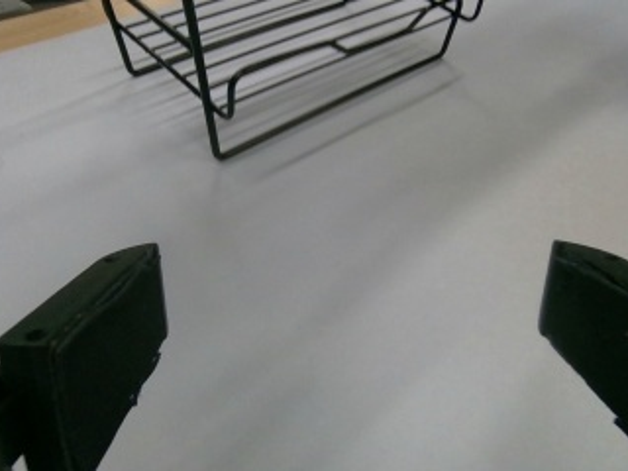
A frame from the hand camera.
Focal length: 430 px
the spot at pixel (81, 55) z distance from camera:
0.295 meters
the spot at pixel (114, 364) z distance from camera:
0.072 meters
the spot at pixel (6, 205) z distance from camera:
0.207 meters
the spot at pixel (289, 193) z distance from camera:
0.223 meters
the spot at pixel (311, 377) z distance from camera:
0.162 meters
